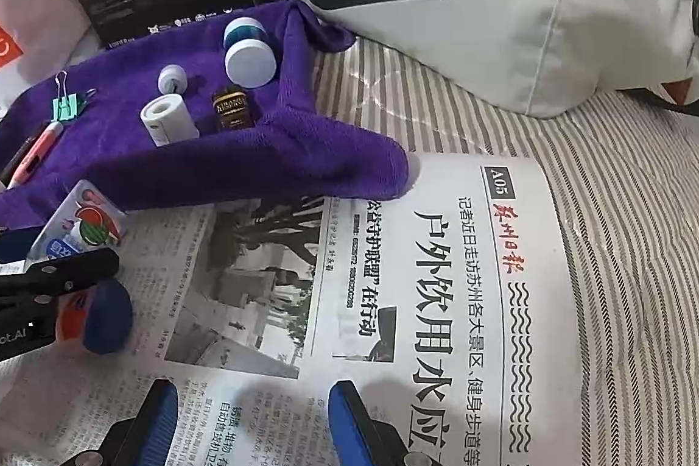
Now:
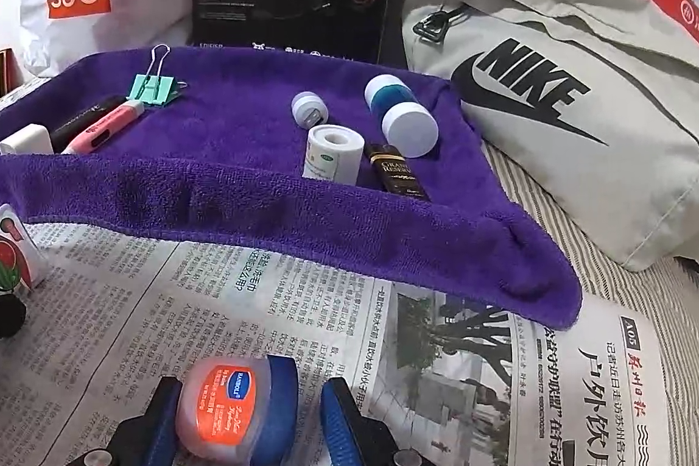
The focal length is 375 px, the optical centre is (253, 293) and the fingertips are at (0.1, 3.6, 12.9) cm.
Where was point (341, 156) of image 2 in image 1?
[163, 121]
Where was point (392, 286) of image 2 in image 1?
[213, 207]
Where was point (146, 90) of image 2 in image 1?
[62, 110]
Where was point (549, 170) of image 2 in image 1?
[409, 43]
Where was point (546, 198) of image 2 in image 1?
[422, 72]
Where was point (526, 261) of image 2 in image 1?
[315, 150]
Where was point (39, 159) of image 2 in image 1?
out of view
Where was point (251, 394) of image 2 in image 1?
[85, 310]
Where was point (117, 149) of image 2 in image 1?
[44, 168]
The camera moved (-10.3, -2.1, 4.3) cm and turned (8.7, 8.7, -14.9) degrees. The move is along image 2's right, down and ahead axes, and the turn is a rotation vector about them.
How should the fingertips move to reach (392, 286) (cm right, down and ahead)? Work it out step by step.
Same point in image 1: (213, 207)
Lens distortion: small
Without the rotation = (213, 207) rotated by (-8.7, -8.7, 14.9) degrees = (173, 249)
Shift in x = 173 - 392 = -219 px
Pixels from centre = 173 - 253 = -80 px
Depth = (focal length * move right - pixels from centre * move ahead) / shift = (375 * (-10.3) - (-80) * 4.3) / (-219) = (-3862.5 - (-344)) / (-219) = -3518.5 / (-219) = 16.1 cm
Right of the camera ≈ 6.3 cm
Down from the camera ≈ -0.3 cm
From the fingertips = (right, down, depth) - fingertips = (6.3, -0.3, 16.1) - (0.1, 3.6, 12.9) = (6.2, -3.9, 3.2) cm
Is that point where the fingertips would close? no
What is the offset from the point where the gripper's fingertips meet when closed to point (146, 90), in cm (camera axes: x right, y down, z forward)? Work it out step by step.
Same point in image 1: (62, 110)
Lens distortion: too large to triangulate
Estimated depth ≈ 26.5 cm
Right of the camera ≈ -8.7 cm
Down from the camera ≈ -16.6 cm
From the fingertips = (right, down, depth) - fingertips = (-8.7, -16.6, 26.5) - (0.1, 3.6, 12.9) = (-8.8, -20.2, 13.6) cm
Is that point where the fingertips would close? no
